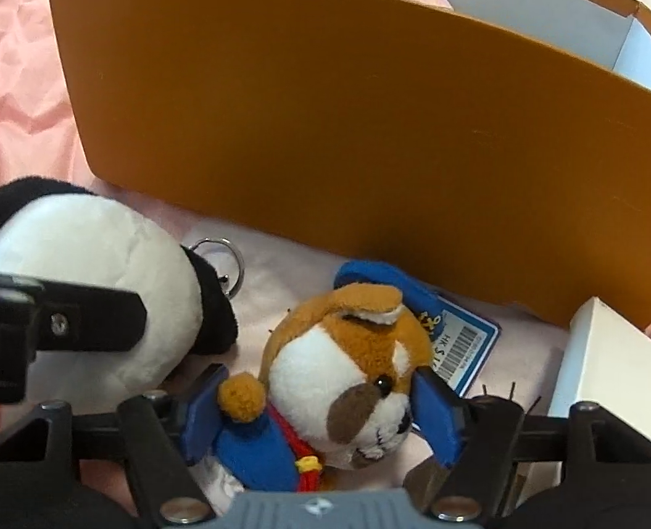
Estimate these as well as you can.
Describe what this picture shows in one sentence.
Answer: A gripper with blue finger pads is positioned around a small brown and white plush dog in blue and red clothes, with a black and white plush toy, a large orange-brown object and a white box nearby on pale pink fabric.
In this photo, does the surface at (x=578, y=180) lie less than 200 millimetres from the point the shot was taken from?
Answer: Yes
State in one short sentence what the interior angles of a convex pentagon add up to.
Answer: They add up to 540 degrees.
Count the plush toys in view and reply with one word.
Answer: Two
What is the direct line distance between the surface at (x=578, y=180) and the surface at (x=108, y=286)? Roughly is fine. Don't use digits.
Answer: One hundred fifty-six millimetres
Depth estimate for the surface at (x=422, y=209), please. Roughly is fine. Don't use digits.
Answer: One hundred seventy-two millimetres
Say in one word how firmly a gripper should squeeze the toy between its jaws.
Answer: Gently
